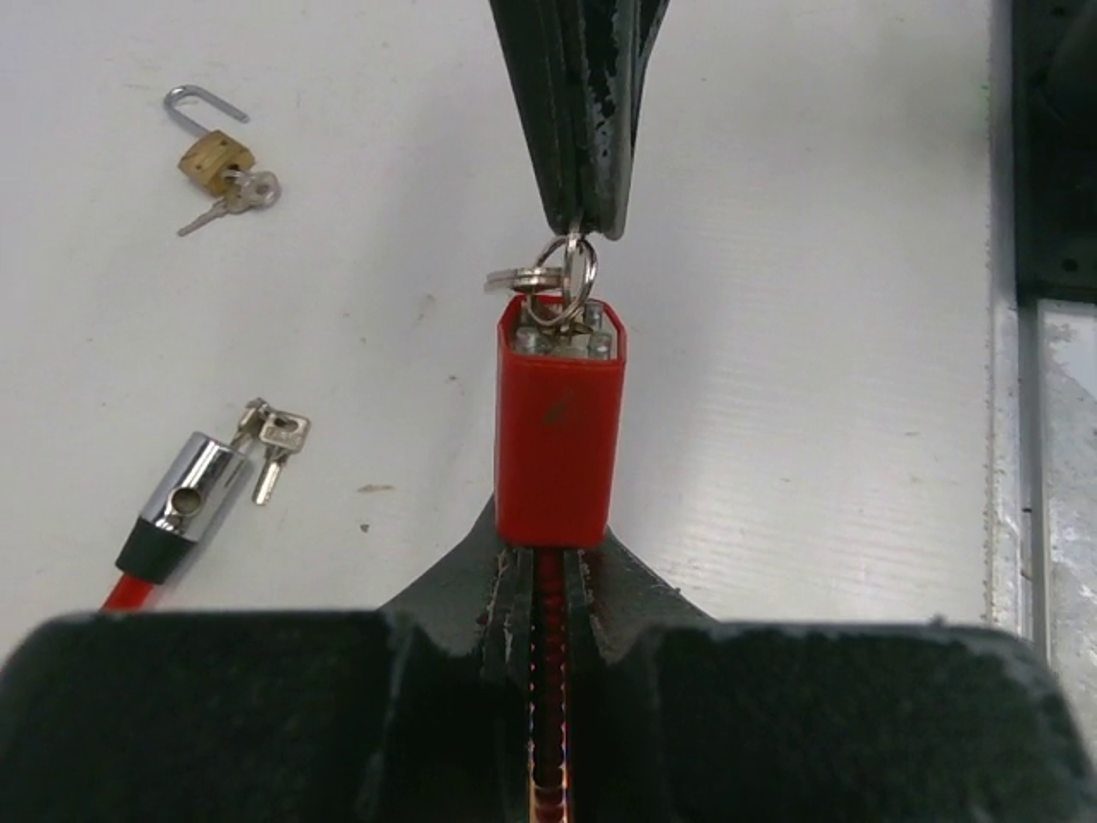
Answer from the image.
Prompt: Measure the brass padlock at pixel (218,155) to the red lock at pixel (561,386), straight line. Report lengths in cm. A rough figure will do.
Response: Close to 33 centimeters.

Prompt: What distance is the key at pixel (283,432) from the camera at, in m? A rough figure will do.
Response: Roughly 0.29 meters from the viewpoint.

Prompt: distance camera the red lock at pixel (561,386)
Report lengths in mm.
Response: It's 90 millimeters away.

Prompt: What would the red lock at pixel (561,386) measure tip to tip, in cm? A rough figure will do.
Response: Roughly 3 centimeters.

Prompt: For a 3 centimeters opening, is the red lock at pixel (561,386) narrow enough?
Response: yes

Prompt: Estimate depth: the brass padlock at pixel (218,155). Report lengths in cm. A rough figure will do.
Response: The depth is 34 centimeters.

